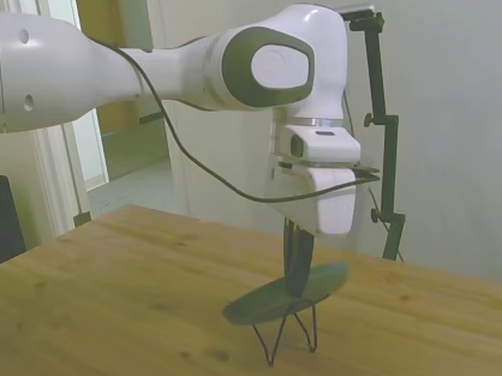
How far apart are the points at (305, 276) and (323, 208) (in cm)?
13.6
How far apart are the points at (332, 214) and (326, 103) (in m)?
0.13
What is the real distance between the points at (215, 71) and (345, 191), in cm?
18.5
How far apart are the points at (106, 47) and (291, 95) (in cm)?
21.1
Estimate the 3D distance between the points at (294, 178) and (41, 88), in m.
0.31
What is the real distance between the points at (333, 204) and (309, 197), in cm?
3.4
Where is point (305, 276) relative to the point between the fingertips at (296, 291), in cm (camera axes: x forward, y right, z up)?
-1.3, 0.9, 2.2
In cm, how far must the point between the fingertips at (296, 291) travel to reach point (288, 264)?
3.6
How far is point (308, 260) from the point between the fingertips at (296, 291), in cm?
4.9
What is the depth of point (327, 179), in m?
0.49
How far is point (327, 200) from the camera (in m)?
0.49
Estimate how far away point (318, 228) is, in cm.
49.2
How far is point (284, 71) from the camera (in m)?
0.50
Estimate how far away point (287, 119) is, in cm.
54.8
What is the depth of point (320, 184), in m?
0.49
